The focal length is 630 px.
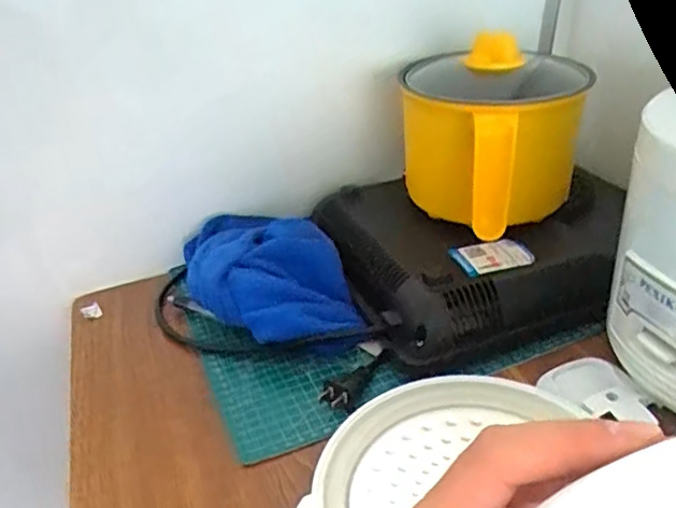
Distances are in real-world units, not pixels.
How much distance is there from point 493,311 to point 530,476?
33.4 centimetres

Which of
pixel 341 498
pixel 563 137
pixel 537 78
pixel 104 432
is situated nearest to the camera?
pixel 341 498

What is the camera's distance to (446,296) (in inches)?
19.87

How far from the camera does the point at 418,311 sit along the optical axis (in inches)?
19.82

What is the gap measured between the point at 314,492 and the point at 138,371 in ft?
0.74

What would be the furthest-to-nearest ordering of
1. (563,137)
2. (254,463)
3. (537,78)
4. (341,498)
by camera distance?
1. (537,78)
2. (563,137)
3. (254,463)
4. (341,498)

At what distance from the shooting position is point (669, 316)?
1.334 ft

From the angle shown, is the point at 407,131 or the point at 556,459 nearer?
the point at 556,459

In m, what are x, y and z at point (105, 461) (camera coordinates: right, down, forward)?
(-0.171, 0.153, 0.467)

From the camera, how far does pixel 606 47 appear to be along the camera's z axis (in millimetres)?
769

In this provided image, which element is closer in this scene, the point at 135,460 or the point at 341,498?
the point at 341,498

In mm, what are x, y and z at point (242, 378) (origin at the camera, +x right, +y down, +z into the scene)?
(-79, 102, 521)

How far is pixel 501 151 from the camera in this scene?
50.1 centimetres

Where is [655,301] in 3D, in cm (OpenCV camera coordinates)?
(20.8, 3.1, 41.5)

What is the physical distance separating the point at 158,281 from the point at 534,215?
0.39m

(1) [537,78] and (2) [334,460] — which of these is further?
(1) [537,78]

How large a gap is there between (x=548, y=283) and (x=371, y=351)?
0.16 metres

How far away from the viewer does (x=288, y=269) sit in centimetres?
56.2

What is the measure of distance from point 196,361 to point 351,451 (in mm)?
189

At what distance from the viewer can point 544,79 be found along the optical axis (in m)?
0.65

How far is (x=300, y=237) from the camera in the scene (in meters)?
0.58

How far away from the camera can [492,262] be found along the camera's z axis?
0.54 meters

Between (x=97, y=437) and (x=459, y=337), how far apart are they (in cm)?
29.8
